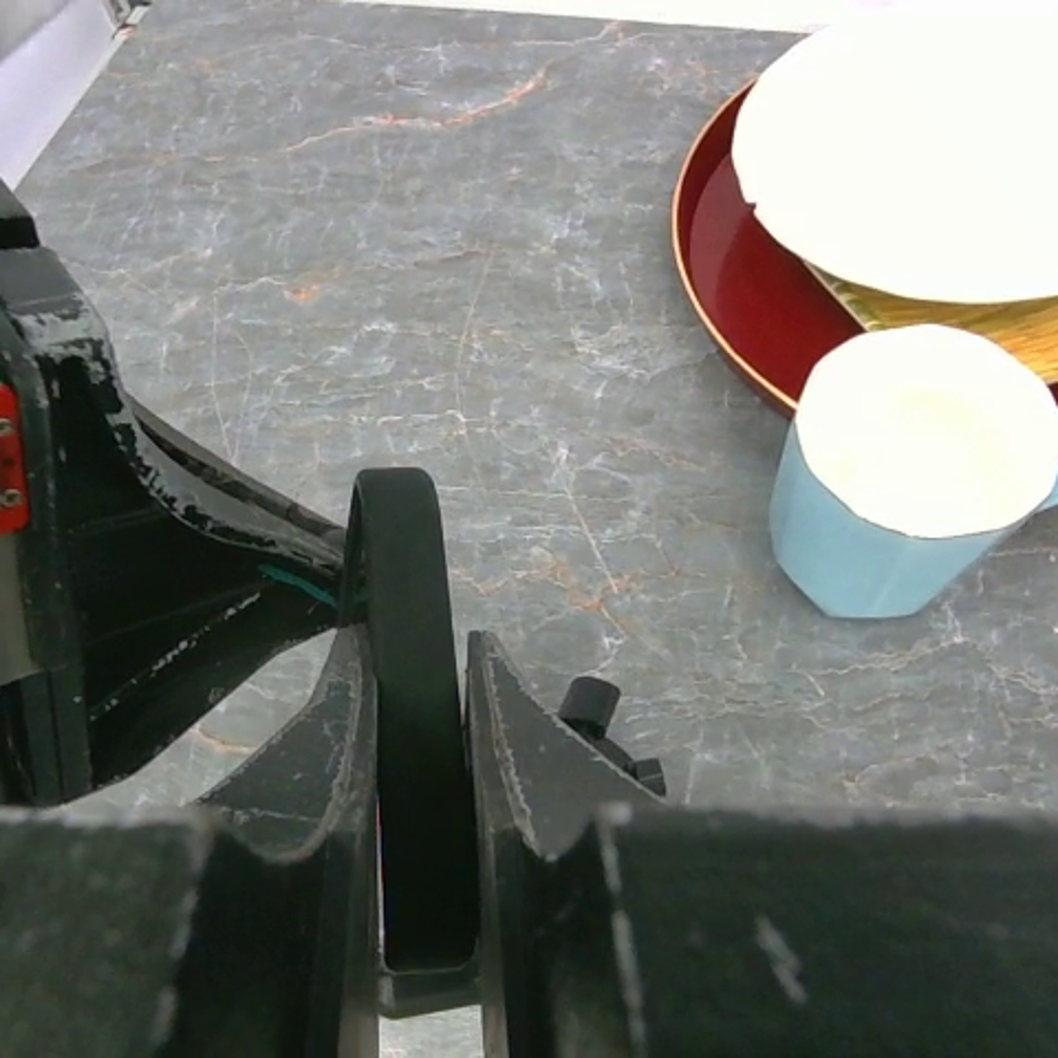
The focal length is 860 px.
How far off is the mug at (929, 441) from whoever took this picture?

28.3 centimetres

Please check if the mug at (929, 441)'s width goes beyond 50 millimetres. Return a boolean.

true

